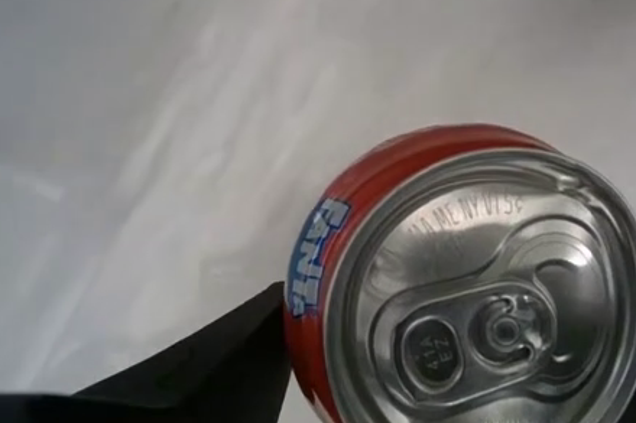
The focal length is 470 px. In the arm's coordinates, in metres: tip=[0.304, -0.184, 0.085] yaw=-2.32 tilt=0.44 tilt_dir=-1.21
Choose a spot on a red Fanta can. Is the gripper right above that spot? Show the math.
Red Fanta can: pixel (477, 302)
Spot straight below the gripper: (430, 301)
Gap right in the image ≈ -0.004 m
Gap up in the image ≈ 0.004 m
Image right, in the arm's axes = (cos(yaw), sin(yaw)) = (cos(-2.32), sin(-2.32)) = (-0.681, -0.732)
Image up, in the arm's axes = (-sin(yaw), cos(yaw)) = (0.732, -0.681)
Move = gap right * image right + gap up * image up = -0.004 * (-0.681, -0.732) + 0.004 * (0.732, -0.681) = (0.006, 0.000) m
Target = tip + move = (0.304, -0.184) + (0.006, 0.000) = (0.310, -0.184) m
Distance to move = sqrt(0.006^2 + 0.000^2) = 0.006 m
Lined up (within 0.02 m)? 0.006 < 0.02, so yes
